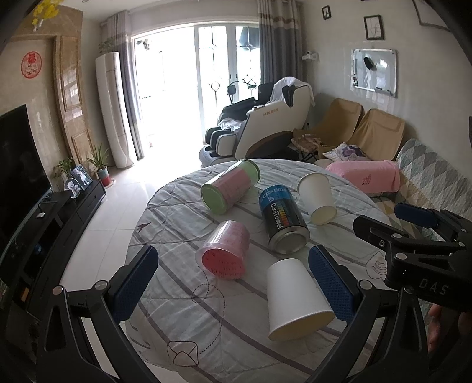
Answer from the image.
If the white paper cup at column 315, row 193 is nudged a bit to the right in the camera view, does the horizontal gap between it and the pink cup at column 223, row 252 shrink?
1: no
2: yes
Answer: 1: no
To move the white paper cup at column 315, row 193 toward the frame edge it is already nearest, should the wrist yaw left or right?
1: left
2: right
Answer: 1: left
